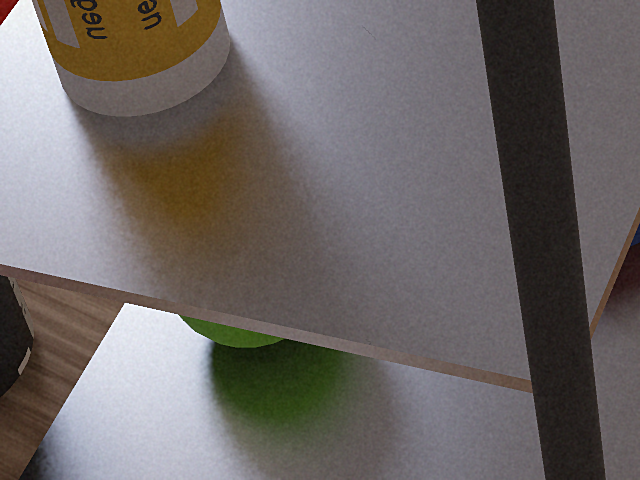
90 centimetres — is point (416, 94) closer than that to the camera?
yes
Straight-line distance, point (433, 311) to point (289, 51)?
approximately 12.1 centimetres
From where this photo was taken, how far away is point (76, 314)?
approximately 79.5 centimetres
